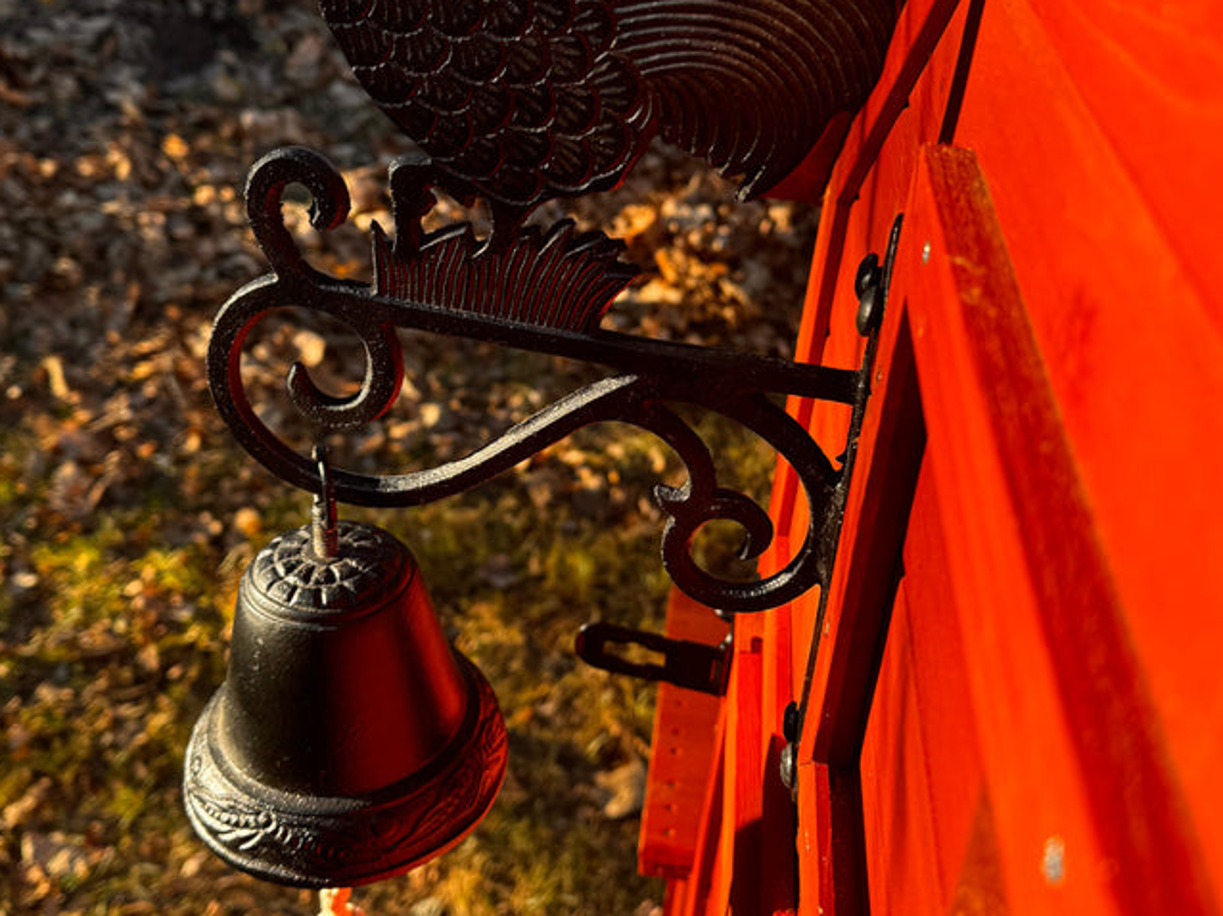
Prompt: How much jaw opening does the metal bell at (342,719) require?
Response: About 84 millimetres.

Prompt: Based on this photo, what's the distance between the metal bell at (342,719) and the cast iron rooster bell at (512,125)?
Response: About 178 millimetres.

